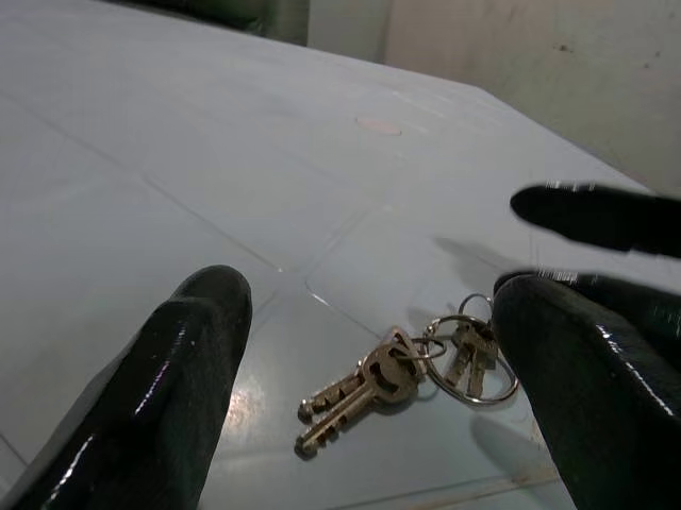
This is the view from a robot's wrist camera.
The keys at [387, 378] and pixel [651, 92]: distance (cm)? Round it. -> 97 cm
I need the actual distance from pixel [525, 119] to pixel [81, 308], not the on-screen one. [cm] Round it. -> 80 cm
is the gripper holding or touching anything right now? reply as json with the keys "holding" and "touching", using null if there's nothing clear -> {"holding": null, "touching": null}
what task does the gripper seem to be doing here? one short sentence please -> it seems to be reaching to pick up a bunch of keys.
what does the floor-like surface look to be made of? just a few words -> pale glossy tiles
What's the depth of the keys at [387, 378] in this frame (cm)? Round it. -> 15 cm
Give me the depth of pixel [525, 119]. [cm] Round it. -> 77 cm
